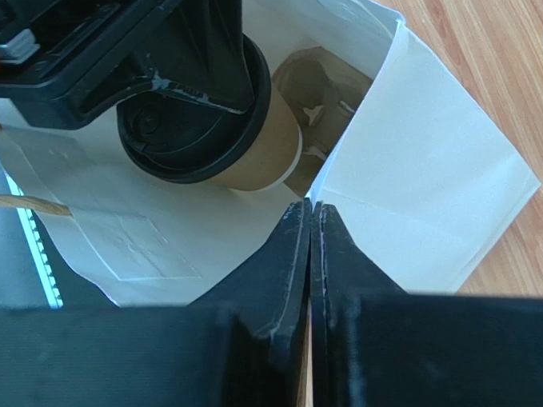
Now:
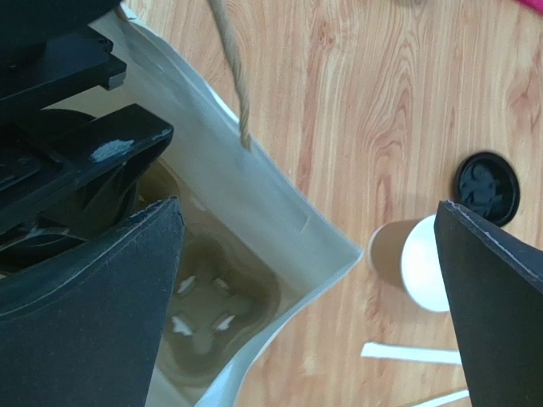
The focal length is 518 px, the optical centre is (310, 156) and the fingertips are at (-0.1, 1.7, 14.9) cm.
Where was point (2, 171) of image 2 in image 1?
[89, 21]
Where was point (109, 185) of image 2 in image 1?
[214, 32]
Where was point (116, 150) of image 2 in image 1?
out of view
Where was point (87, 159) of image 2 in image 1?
out of view
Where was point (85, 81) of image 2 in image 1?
out of view
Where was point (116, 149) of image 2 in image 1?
out of view
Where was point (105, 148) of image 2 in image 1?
out of view
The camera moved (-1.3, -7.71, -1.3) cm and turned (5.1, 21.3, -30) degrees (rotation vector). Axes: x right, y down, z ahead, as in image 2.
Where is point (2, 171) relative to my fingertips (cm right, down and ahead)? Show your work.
Match in image 1: (89, 21)
Lens distortion: small
Without the rotation = (89, 21) rotated by (-5.1, -21.3, 30) degrees = (-53, -123)
Shift in y = -123 - 171 = -294 px
Pixels from centre = -123 - 156 = -279 px
Depth = (focal length * move down - pixels from centre * move ahead) / shift = (518 * (-7.71) - (-279) * (-1.3)) / (-294) = (-3993.78 - 362.7) / (-294) = -4356.48 / (-294) = 14.8 cm
Right of the camera = (x - centre x) * depth / focal length = (2 - 310) * 14.8 / 518 = -8.8 cm
Down from the camera = (y - centre y) * depth / focal length = (171 - 156) * 14.8 / 518 = 0.4 cm
Offset = (right, down, depth) - fingertips = (-8.8, 0.4, 14.8) - (-0.1, 1.7, 14.9) = (-8.7, -1.3, -0.1) cm
Would the fingertips close on that exact spot? no
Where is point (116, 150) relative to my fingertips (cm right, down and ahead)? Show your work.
Match in image 1: out of view, so can't triangulate
Estimated depth: about 18.5 cm
Right of the camera = (x - centre x) * depth / focal length = (116 - 310) * 18.5 / 518 = -6.9 cm
Down from the camera = (y - centre y) * depth / focal length = (150 - 156) * 18.5 / 518 = -0.2 cm
Offset = (right, down, depth) - fingertips = (-6.9, -0.2, 18.5) - (-0.1, 1.7, 14.9) = (-6.8, -1.9, 3.6) cm
Would the fingertips close on that exact spot? no
